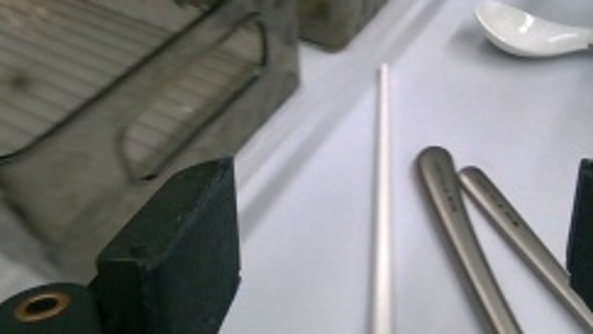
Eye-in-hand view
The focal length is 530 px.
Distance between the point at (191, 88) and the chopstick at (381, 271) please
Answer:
Around 13.9 centimetres
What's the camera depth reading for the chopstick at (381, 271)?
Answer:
Around 20.6 centimetres
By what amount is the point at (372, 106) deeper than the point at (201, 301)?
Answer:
Around 18.7 centimetres
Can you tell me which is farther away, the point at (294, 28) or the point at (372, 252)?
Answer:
The point at (294, 28)
